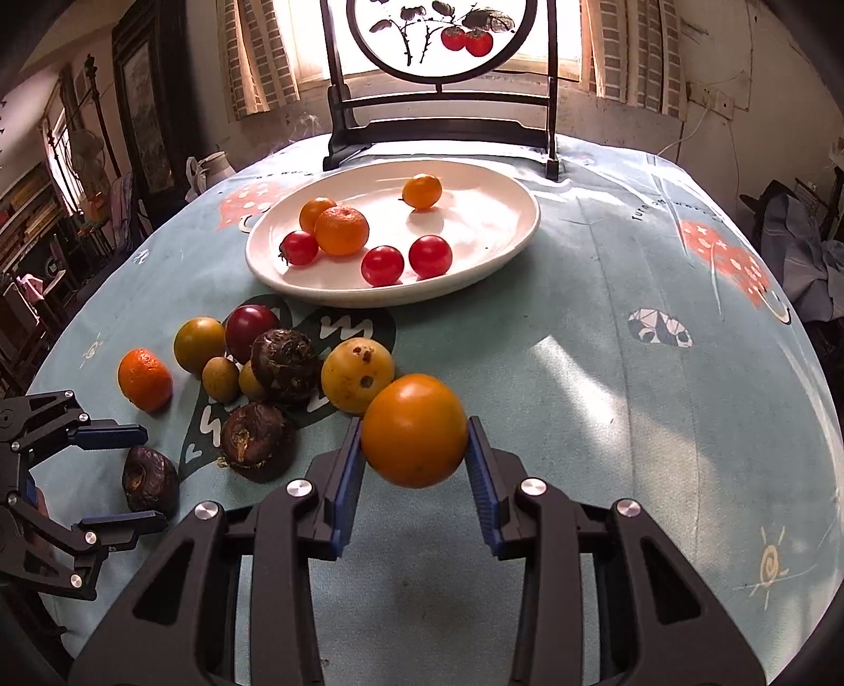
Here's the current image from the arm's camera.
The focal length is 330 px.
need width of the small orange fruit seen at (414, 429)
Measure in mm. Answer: 38mm.
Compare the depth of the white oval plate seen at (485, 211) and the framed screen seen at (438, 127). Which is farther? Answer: The framed screen.
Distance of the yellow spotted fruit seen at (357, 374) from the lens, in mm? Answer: 152mm.
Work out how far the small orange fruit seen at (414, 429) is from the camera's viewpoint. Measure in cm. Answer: 9.8cm.
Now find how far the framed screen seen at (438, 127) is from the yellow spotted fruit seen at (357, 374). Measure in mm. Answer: 456mm.
